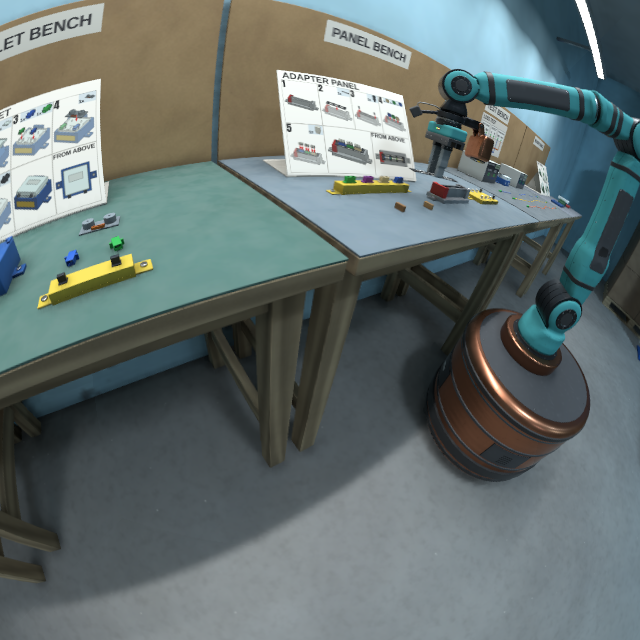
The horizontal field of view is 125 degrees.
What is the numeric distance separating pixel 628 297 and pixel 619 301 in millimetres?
141

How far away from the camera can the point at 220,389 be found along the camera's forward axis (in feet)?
3.577

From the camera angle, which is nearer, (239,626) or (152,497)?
(239,626)

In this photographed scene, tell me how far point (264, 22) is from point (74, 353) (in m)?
0.869

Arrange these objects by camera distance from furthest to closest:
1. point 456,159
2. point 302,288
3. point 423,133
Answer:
1. point 456,159
2. point 423,133
3. point 302,288

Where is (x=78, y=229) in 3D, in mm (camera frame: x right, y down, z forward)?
(-404, -151, 356)

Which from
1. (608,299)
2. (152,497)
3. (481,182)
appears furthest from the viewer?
(608,299)

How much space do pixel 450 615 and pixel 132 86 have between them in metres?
1.733

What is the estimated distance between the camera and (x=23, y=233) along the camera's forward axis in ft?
1.109

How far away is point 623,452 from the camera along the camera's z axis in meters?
0.967

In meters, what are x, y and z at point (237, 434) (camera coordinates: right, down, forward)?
(-0.295, 0.409, 0.964)

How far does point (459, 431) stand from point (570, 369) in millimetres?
511

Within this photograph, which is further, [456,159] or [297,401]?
[456,159]

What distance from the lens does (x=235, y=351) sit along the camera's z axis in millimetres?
1233

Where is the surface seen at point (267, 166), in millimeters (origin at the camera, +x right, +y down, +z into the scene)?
(-137, -402, 687)

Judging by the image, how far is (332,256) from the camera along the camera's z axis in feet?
1.203

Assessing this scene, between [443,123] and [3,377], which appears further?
[443,123]

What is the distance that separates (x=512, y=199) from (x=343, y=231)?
115.5cm

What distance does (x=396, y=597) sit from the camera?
58.9 cm

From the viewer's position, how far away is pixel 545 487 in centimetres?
87.1

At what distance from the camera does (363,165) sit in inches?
27.59

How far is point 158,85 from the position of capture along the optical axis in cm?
47.1

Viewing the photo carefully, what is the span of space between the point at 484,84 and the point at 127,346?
78.5cm
